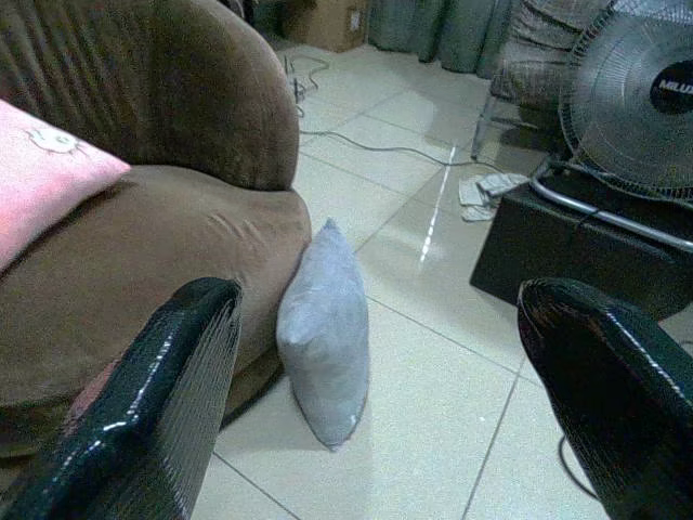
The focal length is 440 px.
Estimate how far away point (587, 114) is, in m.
1.005
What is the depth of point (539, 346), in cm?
9.4
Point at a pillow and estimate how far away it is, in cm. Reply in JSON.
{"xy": [323, 308], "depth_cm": 69.9}
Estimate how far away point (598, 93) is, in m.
0.969
